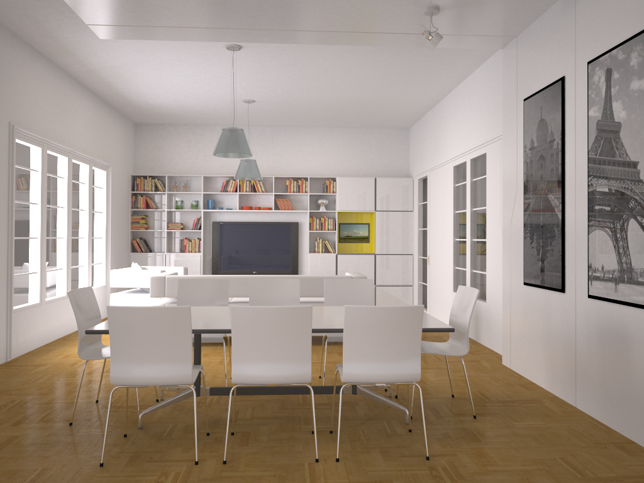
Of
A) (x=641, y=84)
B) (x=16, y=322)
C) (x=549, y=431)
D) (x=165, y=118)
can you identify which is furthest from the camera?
(x=165, y=118)

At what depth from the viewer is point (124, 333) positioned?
3.21 meters

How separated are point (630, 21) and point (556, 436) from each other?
2.81 m

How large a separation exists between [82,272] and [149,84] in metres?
2.90

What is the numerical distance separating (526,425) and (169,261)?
7829 mm

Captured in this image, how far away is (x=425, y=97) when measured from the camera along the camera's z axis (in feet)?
28.3

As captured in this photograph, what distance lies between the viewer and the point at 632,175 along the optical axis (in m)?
3.64

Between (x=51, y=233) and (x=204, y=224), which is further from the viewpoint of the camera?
(x=204, y=224)

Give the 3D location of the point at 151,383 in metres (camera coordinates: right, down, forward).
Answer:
(-0.99, 0.89, 3.23)

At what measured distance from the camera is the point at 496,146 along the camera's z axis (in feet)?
21.3

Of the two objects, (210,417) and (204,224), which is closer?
(210,417)

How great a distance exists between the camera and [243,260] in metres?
10.7

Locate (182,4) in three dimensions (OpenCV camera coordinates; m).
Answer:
(-1.21, -1.94, 4.81)

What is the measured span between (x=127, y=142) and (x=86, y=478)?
8.10m

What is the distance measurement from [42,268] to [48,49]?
2.59 meters

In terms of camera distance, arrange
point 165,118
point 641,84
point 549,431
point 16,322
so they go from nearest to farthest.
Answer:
point 641,84, point 549,431, point 16,322, point 165,118

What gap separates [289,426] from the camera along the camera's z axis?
3.90m

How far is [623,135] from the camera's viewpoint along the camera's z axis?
3742 mm

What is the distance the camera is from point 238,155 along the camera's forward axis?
259 inches

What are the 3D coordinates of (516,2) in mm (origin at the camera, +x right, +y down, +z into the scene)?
(1644, -1929, 4726)

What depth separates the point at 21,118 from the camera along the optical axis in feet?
20.2

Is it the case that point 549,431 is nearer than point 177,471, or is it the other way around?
point 177,471

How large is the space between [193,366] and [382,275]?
7.34m
